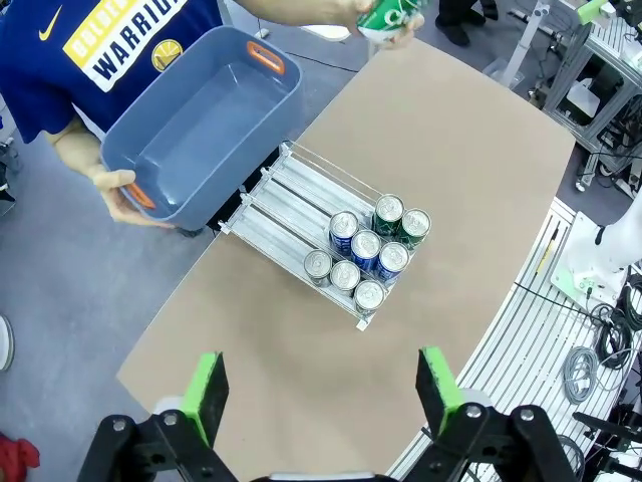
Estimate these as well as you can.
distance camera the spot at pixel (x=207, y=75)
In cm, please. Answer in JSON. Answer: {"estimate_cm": 64.4}
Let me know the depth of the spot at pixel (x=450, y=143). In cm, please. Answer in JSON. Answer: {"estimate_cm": 80.8}
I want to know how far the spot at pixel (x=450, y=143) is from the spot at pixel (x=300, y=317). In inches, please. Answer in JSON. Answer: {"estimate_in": 21.0}
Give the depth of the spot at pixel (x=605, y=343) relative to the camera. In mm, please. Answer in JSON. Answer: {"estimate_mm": 744}
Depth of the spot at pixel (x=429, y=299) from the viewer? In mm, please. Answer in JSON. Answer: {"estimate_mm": 718}
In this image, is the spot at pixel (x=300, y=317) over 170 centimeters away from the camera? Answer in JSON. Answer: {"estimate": false}
